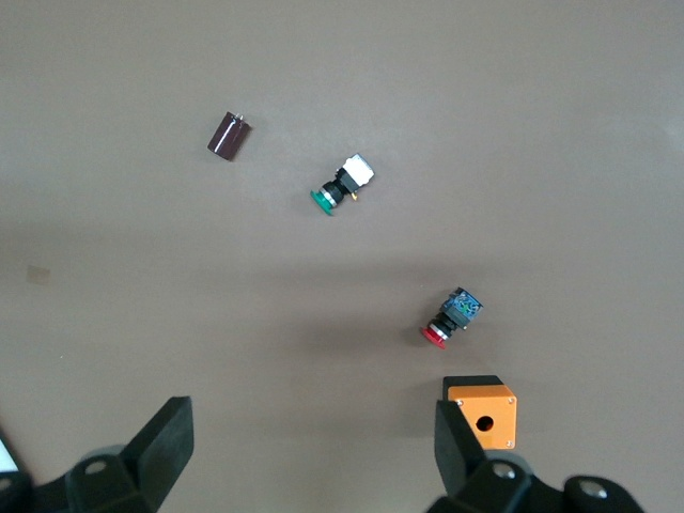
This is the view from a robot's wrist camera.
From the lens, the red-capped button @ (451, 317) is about 52.6 centimeters away.
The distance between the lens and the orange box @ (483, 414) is 51.0 centimeters.
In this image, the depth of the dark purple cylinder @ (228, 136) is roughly 49.7 centimeters.
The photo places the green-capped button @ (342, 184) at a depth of 50.5 centimeters.
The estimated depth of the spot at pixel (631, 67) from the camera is 50.5 centimeters.
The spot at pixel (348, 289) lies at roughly 54.9 centimeters from the camera.
